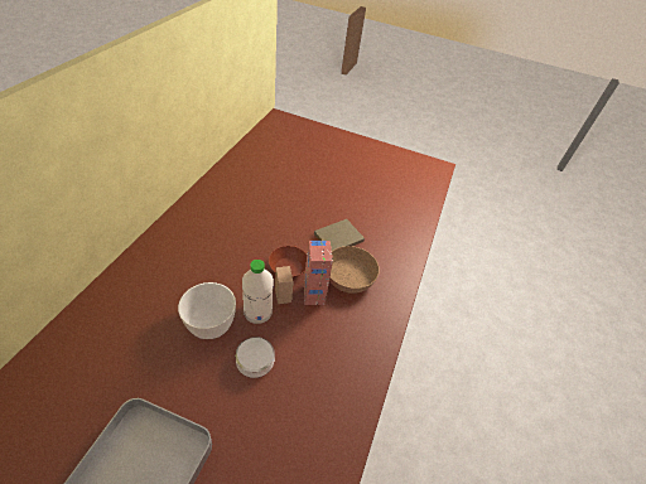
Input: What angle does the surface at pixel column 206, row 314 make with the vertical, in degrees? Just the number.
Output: 90
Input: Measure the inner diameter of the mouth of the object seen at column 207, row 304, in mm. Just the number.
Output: 121
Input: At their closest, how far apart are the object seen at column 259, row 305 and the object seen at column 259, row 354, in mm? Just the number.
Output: 55
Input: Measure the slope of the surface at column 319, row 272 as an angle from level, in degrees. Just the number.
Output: 90
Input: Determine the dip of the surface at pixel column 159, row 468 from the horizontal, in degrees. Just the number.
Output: 0
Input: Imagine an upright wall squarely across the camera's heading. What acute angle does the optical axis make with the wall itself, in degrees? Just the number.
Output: 44
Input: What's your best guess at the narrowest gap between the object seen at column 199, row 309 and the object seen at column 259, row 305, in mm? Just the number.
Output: 18
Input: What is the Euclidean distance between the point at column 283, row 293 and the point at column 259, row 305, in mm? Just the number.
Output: 86
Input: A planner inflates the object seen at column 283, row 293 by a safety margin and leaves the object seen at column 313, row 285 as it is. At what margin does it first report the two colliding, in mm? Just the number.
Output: 34
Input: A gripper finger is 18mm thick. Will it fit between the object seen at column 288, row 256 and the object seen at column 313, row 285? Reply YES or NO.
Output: NO
